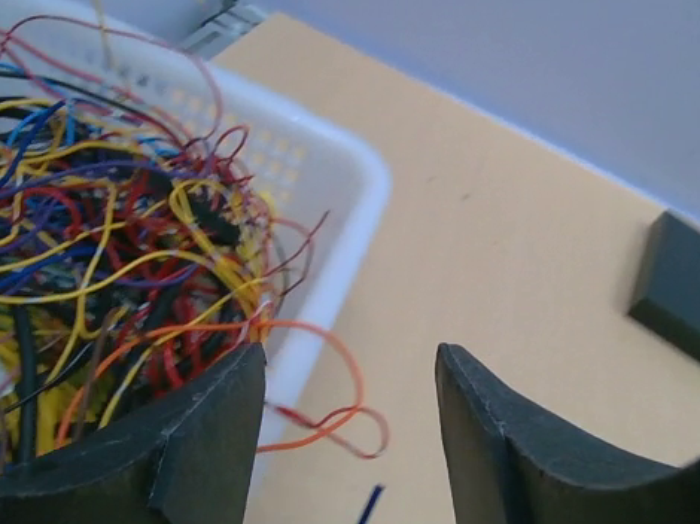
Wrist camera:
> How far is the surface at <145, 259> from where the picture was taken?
0.211m or so.
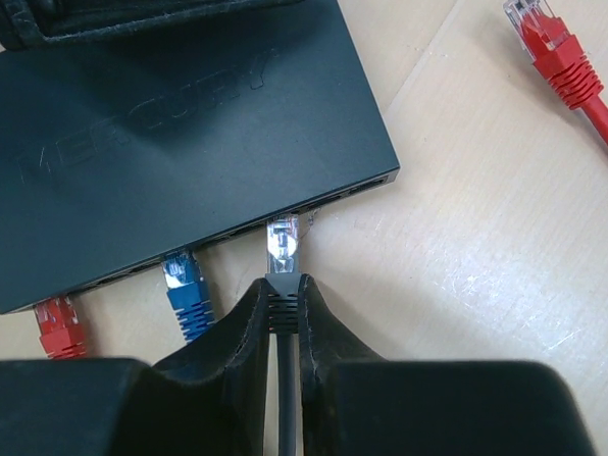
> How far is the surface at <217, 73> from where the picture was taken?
0.146m or so.
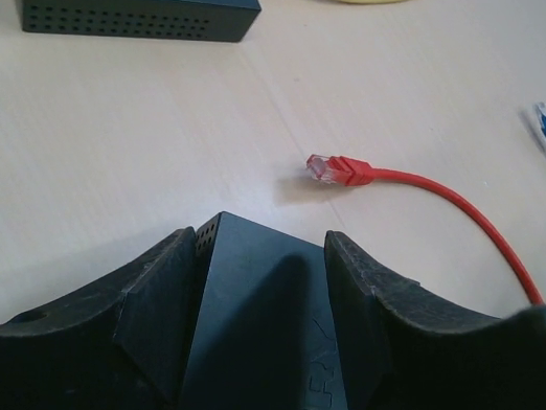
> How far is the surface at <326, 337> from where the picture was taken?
0.150m or so.
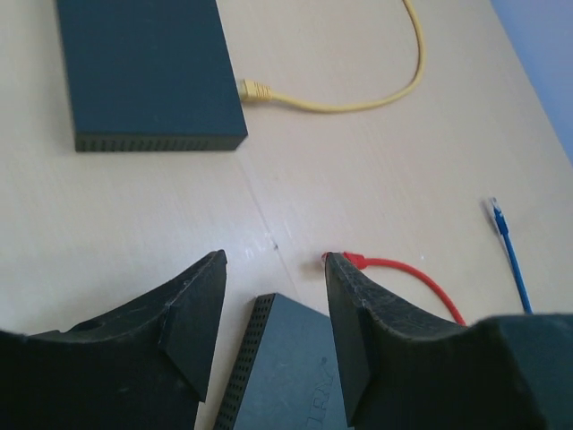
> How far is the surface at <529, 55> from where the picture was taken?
0.593m or so.
